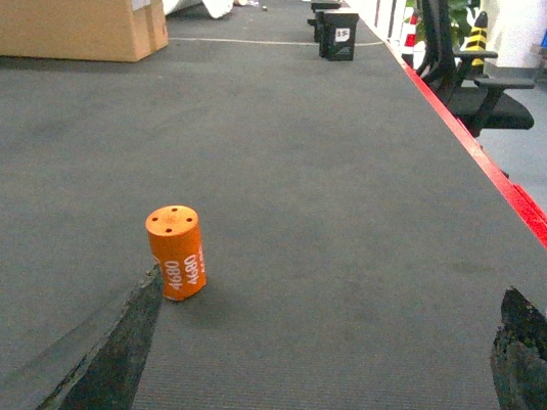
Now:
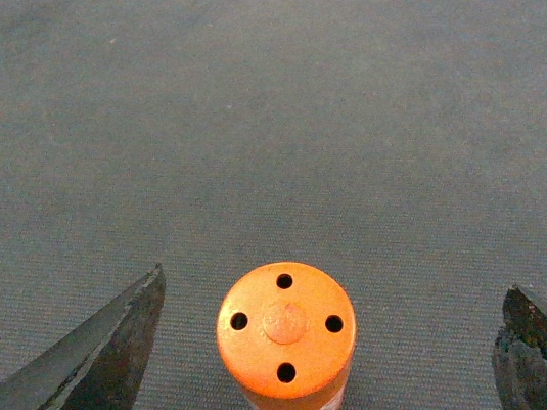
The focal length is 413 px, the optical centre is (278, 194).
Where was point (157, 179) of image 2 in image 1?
[125, 206]
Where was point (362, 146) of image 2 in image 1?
[240, 196]
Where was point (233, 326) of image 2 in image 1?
[153, 219]
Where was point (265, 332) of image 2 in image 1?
[163, 219]
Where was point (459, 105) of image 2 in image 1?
[298, 180]
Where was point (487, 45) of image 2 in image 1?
[325, 154]
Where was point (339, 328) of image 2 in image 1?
[190, 220]
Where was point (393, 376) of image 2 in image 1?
[228, 277]
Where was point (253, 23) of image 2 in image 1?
[193, 137]
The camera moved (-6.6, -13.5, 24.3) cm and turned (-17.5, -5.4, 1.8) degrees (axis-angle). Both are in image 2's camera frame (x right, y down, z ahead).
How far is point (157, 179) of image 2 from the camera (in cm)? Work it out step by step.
Match in image 1: (125, 206)
Lens distortion: small
Without the rotation = (125, 206) rotated by (17.5, 5.4, -1.8) degrees = (162, 83)
Shift in y = 83 - 179 = -96 px
Pixels from centre = 83 - 194 = -111 px
Depth = (focal length * move down - pixels from centre * move ahead) / shift = (413 * (-13.5) - (-111) * 24.3) / (-96) = (-5575.5 - (-2697.3)) / (-96) = -2878.2 / (-96) = 30.0 cm
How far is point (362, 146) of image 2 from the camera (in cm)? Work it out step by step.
Match in image 1: (240, 196)
Lens distortion: small
Without the rotation = (240, 196) rotated by (17.5, 5.4, -1.8) degrees = (277, 67)
Shift in x = 277 - 362 = -85 px
Pixels from centre = 277 - 278 = -1 px
Depth = (focal length * move right - pixels from centre * move ahead) / shift = (413 * (-6.6) - (-1) * 24.3) / (-85) = (-2725.8 - (-24.3)) / (-85) = -2701.5 / (-85) = 31.8 cm
